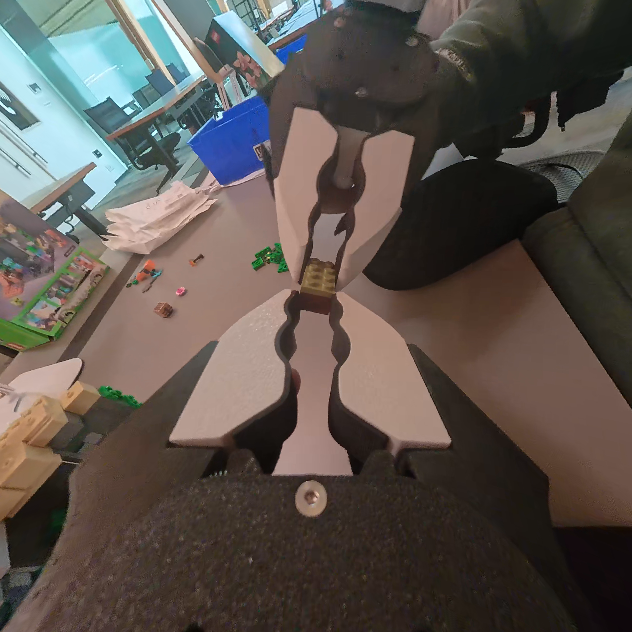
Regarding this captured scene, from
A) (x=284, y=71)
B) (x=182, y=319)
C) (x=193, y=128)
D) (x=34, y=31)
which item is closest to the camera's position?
(x=284, y=71)

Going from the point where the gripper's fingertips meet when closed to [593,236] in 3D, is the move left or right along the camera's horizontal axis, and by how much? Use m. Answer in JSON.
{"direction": "right", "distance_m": 0.174}

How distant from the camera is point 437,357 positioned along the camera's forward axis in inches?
7.72

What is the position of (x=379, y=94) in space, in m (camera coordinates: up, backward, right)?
(0.117, -0.141, 0.034)

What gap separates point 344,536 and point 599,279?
0.214m

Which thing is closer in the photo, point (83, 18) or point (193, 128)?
point (193, 128)

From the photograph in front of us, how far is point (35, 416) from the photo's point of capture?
0.162m

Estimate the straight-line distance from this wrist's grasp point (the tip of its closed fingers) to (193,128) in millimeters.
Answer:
4475

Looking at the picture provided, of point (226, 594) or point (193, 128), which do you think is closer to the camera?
point (226, 594)

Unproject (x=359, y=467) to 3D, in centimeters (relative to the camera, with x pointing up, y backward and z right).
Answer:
(-9.7, -17.0, 2.8)

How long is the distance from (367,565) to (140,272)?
0.526 metres

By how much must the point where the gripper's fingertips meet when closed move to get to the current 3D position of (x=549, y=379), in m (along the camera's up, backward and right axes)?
(-0.048, -0.019, 0.145)

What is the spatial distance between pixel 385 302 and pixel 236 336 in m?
0.176

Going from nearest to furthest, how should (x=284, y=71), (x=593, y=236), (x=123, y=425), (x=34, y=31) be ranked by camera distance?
(x=123, y=425)
(x=284, y=71)
(x=593, y=236)
(x=34, y=31)

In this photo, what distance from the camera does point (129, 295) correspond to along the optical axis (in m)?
0.449

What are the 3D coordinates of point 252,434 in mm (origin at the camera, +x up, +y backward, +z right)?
(-29, -65, -16)

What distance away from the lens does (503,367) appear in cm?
17.6

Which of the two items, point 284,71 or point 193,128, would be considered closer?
point 284,71

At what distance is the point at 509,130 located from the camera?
79.2cm

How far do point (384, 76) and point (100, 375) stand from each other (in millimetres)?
421

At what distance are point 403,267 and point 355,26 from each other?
0.157 meters

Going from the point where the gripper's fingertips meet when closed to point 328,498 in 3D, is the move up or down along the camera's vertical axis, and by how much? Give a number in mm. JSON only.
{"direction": "down", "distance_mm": 43}

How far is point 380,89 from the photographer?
5.55 inches

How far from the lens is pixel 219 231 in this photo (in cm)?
47.1

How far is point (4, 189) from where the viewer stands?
3.559 metres

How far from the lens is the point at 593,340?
6.46 inches

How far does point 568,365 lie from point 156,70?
540.5 centimetres
